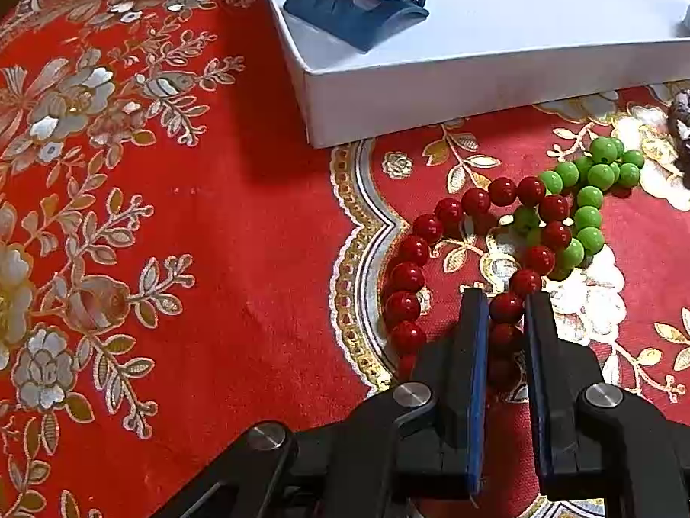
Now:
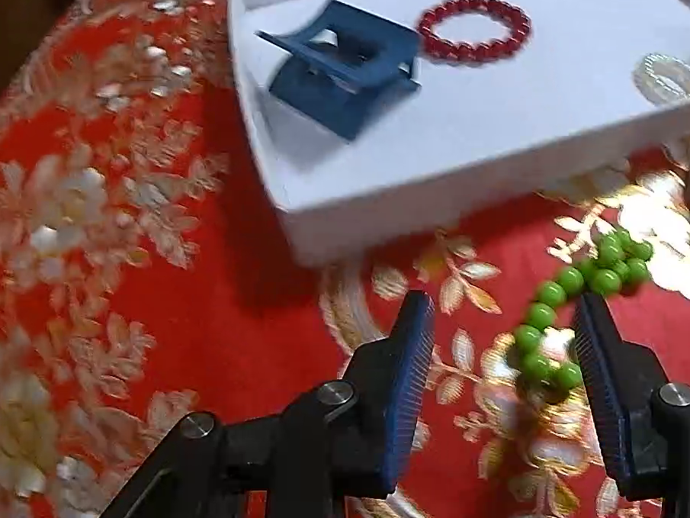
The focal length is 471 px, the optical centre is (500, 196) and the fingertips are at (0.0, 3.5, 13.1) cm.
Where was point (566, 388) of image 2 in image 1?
[569, 266]
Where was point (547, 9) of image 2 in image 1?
out of view
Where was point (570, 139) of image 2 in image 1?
[570, 52]
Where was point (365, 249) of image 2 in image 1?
[376, 136]
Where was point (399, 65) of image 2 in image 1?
out of view
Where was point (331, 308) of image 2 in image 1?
[340, 183]
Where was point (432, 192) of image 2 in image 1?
[446, 75]
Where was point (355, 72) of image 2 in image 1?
out of view
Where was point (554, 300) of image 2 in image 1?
[554, 187]
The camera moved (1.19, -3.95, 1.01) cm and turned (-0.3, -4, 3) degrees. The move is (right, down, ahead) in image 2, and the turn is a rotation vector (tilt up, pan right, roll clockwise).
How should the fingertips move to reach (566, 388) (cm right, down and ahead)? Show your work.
In image 1: (569, 266)
Lens distortion: too large to triangulate
Estimated depth ≈ 13.4 cm
Right of the camera ≈ 2.0 cm
Down from the camera ≈ 5.8 cm
Offset = (right, down, depth) − fingertips = (2.0, 5.8, 13.4) − (0.0, 3.5, 13.1) = (2.0, 2.3, 0.3) cm
Is that point where the fingertips would close? no
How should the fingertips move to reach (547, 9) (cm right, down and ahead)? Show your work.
In image 1: out of view, so can't triangulate
Estimated depth ≈ 28.9 cm
Right of the camera ≈ 3.0 cm
Down from the camera ≈ -12.2 cm
Offset = (right, down, depth) − fingertips = (3.0, -12.2, 28.9) − (0.0, 3.5, 13.1) = (3.0, -15.7, 15.8) cm
Is that point where the fingertips would close? no
